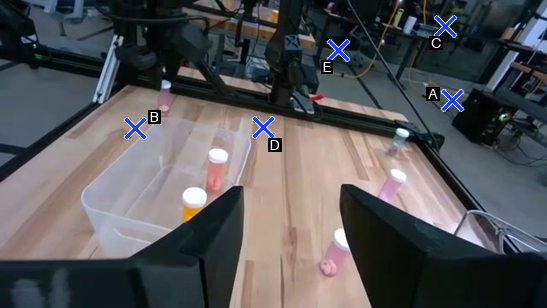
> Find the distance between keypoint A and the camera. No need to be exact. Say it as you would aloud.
Four hundred fifteen centimetres
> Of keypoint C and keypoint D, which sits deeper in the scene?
Keypoint C
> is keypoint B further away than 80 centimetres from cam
No
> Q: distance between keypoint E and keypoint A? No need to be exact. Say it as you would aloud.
One hundred ninety-four centimetres
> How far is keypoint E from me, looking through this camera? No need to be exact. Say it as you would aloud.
Four hundred seventy-three centimetres
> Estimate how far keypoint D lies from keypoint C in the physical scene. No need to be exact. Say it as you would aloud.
Four hundred seventy-two centimetres
